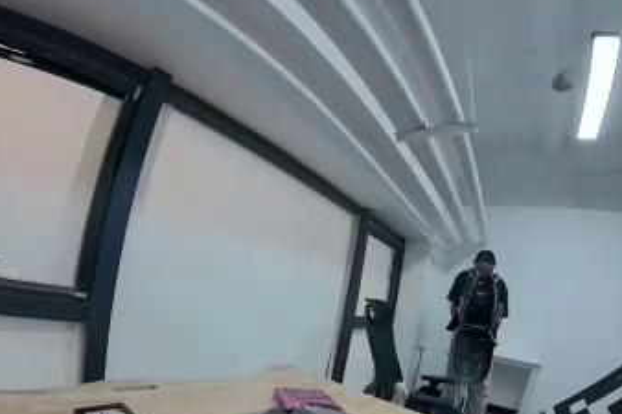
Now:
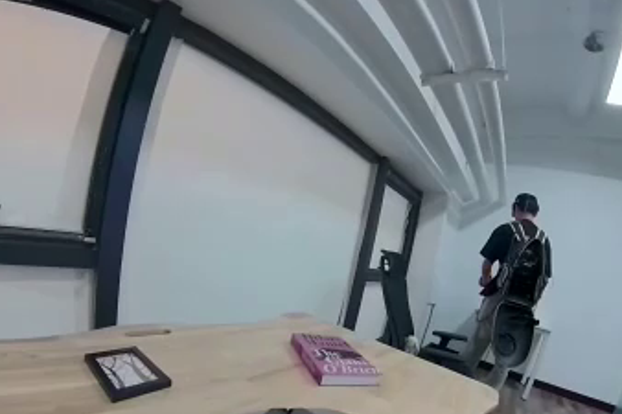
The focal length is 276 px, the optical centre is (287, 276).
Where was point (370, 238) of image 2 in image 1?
[355, 287]
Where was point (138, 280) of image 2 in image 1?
[127, 334]
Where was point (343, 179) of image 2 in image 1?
[326, 232]
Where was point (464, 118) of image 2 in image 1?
[439, 169]
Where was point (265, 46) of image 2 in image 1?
[250, 112]
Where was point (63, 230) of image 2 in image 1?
[56, 285]
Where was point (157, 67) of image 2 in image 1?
[149, 130]
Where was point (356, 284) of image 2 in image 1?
[342, 333]
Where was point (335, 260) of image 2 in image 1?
[322, 310]
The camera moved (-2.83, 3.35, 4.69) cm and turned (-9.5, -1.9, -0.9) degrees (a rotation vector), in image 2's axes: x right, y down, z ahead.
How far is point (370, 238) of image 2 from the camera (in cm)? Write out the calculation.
Match in image 1: (355, 287)
Lens distortion: small
Corrected for the turn = (355, 287) rotated by (9.5, 1.9, 0.9) degrees = (365, 242)
Shift in x = 365 - 370 = -5 px, too small to triangulate
Depth by eye ≈ 205.0 cm
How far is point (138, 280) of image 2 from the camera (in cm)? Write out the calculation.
Match in image 1: (127, 334)
Lens distortion: too large to triangulate
Depth by eye ≈ 98.7 cm
